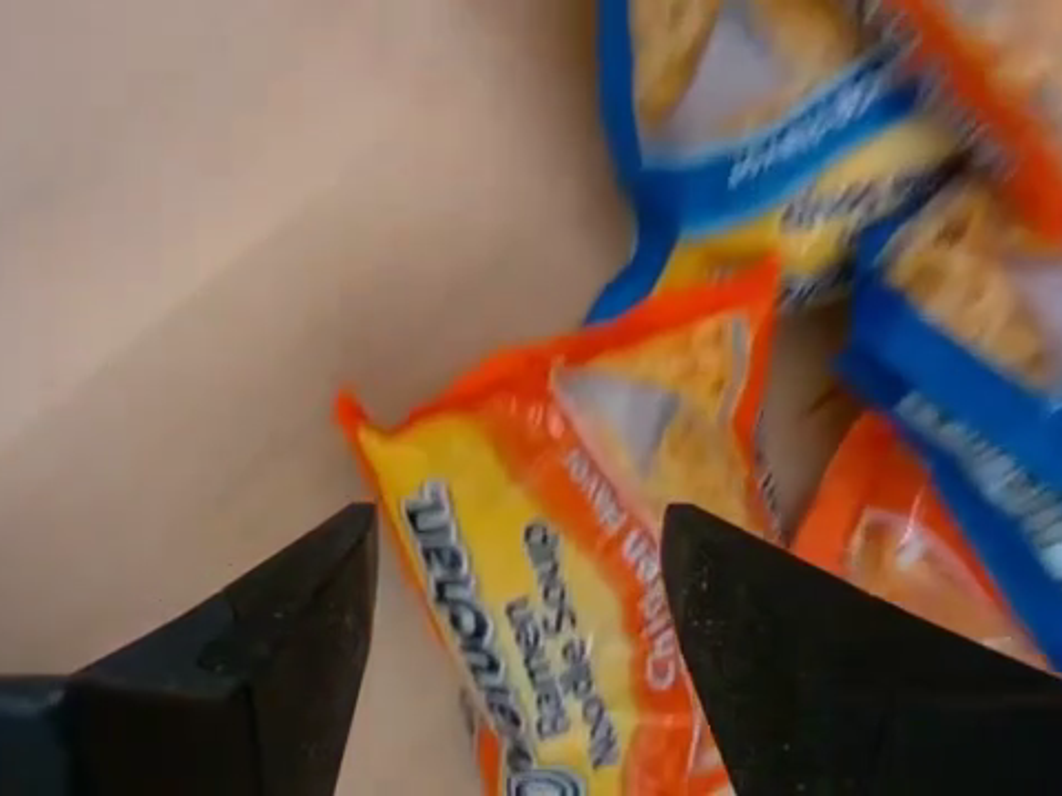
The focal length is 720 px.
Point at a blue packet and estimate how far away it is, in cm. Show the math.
Position in the image: (777, 144)
Edges: (613, 159), (950, 159)
Size in pixels = 950 - 613 = 337 px
Actual size: about 8.1 cm
Depth = focal length * actual size / size in pixels = 720 * 8.1 / 337 = 17.3 cm
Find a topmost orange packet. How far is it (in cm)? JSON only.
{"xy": [1032, 67], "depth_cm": 15.6}
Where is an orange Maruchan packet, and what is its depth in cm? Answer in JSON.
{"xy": [594, 430], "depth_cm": 17.9}
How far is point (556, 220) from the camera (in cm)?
21.0
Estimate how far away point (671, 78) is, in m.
0.173
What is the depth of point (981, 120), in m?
0.163
